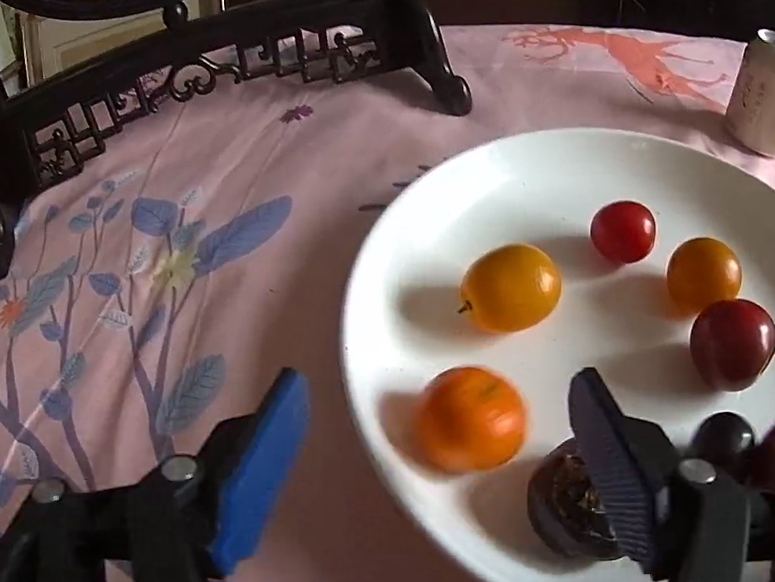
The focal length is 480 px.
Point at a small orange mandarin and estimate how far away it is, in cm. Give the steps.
Location: (468, 418)
Edges: (415, 419), (527, 419)
Size in pixels = 527 - 415 = 112 px
True size ≈ 3.5 cm
Depth = focal length · true size / size in pixels = 480 · 3.5 / 112 = 15.0 cm
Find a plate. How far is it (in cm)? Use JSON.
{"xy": [534, 188], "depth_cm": 25.5}
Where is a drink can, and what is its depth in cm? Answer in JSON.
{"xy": [774, 85], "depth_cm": 27.8}
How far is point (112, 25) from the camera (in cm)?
86.7
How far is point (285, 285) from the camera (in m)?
0.224
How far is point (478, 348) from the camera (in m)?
0.199
